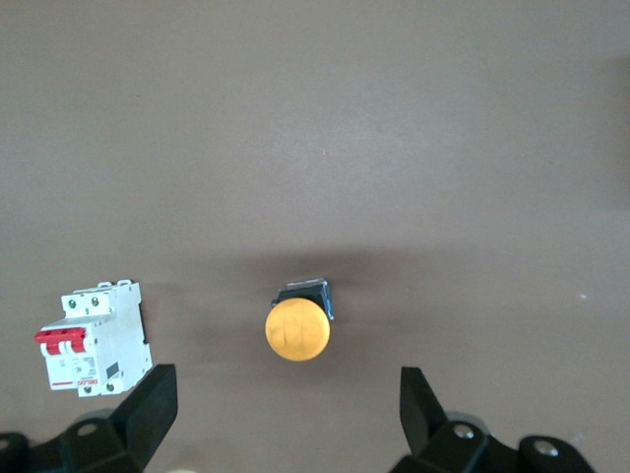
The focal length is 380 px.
To decrease the gap between the breaker near (94, 337) and the yellow button near (297, 327) by moving only the breaker near (94, 337), do I sweep it left or right in the image? Answer: right
Imagine wiping the image blank with a sideways stroke beginning at the right border. Does the breaker near (94, 337) vanish ahead of the centre point? Answer: no
